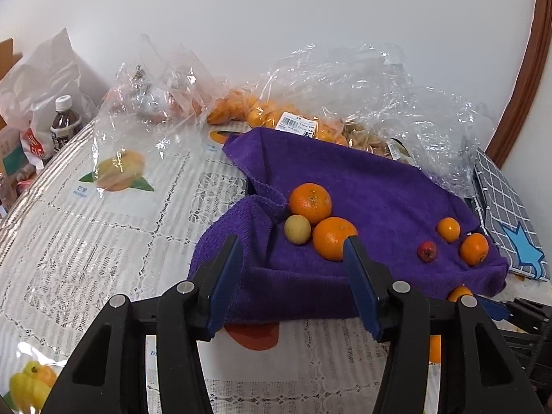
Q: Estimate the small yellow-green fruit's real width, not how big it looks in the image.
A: 2.3 centimetres.
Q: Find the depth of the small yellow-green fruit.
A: 19.8 centimetres.
